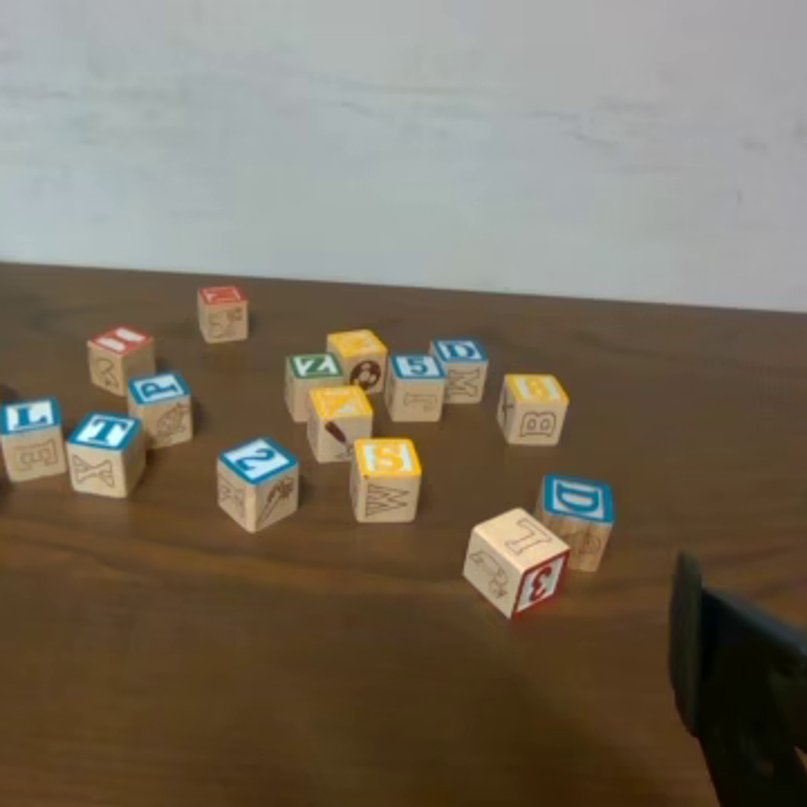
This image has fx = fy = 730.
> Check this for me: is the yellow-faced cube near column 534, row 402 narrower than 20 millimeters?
no
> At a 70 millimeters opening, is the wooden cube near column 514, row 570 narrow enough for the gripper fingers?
yes
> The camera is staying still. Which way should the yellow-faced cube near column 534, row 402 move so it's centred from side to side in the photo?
left
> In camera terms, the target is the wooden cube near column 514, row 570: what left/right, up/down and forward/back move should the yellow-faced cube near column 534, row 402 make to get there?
42 millimeters to the left, then 69 millimeters down, then 105 millimeters back
